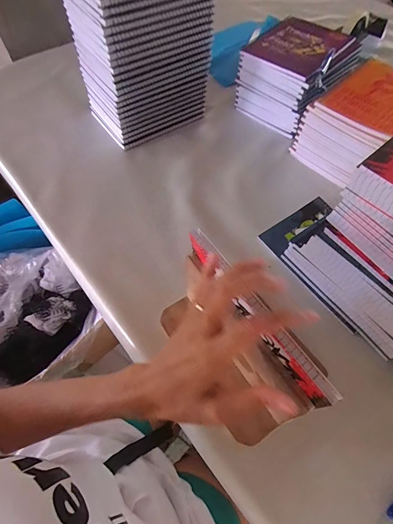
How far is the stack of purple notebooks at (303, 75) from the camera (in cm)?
63.6
